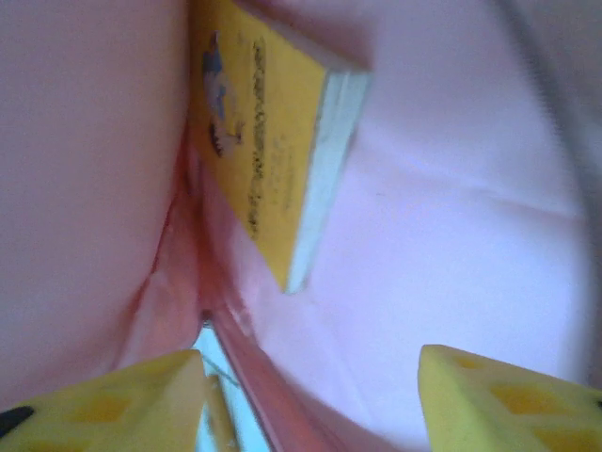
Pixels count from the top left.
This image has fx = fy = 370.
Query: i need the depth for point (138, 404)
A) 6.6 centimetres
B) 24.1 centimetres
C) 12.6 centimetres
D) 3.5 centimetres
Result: A)
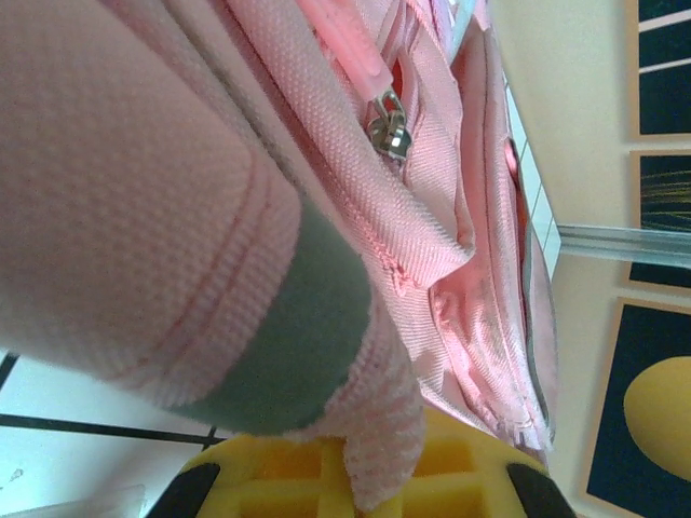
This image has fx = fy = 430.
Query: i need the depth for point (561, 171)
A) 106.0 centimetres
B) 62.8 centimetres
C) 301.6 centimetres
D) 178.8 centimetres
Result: B)
